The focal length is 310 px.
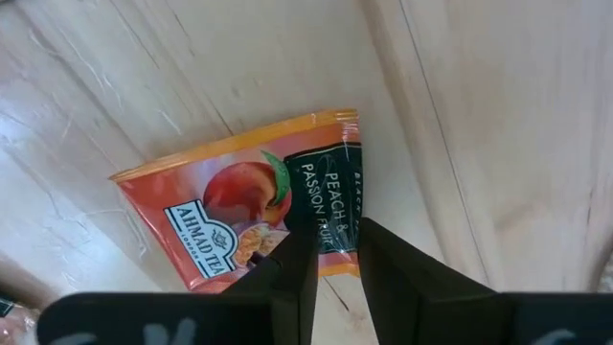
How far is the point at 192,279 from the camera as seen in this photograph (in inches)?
4.38

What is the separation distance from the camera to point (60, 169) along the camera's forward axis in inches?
4.00

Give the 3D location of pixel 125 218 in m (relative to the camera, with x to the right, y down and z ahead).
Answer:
(-0.066, 0.016, 0.111)

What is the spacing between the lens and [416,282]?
0.06 meters

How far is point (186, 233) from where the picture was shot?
103 millimetres

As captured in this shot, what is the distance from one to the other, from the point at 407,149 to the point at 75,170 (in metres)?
0.11

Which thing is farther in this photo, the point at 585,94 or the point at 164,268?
the point at 164,268

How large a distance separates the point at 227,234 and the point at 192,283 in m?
0.03

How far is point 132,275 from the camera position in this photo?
12.6 cm

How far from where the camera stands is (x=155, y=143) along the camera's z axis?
0.10m

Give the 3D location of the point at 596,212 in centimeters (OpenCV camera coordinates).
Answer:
(10.0, 1.3, 10.7)

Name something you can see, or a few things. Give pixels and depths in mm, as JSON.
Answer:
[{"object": "orange peach sachet", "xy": [251, 203], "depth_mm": 97}]

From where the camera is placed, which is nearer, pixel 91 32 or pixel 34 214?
pixel 91 32

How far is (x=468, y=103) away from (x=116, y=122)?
0.10 metres

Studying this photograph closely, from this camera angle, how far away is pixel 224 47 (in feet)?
0.27

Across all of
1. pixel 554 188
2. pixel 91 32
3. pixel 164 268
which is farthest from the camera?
pixel 164 268

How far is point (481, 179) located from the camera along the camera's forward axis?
10.2 centimetres

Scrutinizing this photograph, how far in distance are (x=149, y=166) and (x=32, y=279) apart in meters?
0.09
